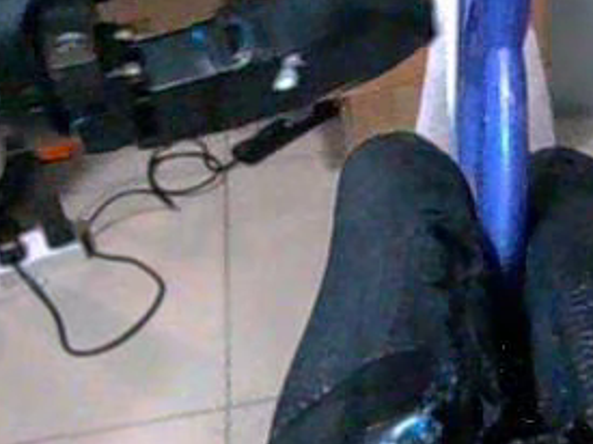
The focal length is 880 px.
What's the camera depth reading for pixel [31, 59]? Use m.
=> Approx. 0.196m.
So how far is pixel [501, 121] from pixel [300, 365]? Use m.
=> Approx. 0.030m.
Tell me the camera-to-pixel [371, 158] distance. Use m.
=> Approx. 0.082m.
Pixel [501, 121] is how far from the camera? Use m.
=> Approx. 0.080m.
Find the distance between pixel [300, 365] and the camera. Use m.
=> Approx. 0.067m.
